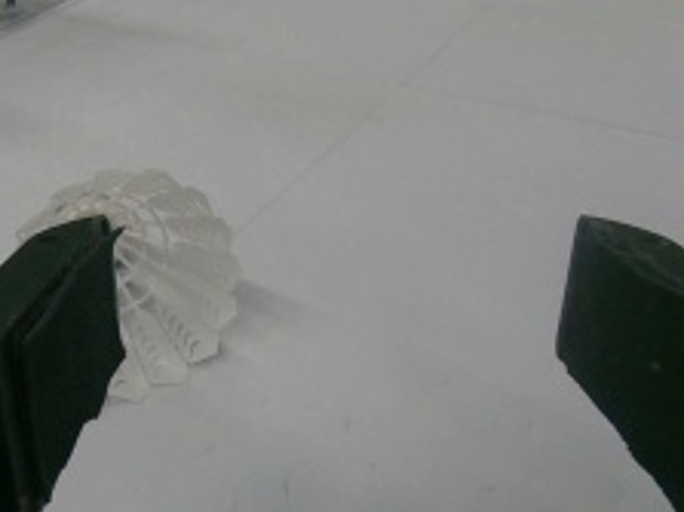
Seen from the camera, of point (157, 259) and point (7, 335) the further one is point (157, 259).
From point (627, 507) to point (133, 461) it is 11.6 cm.
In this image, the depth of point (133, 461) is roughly 16.6 cm.
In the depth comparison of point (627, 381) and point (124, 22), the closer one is point (627, 381).
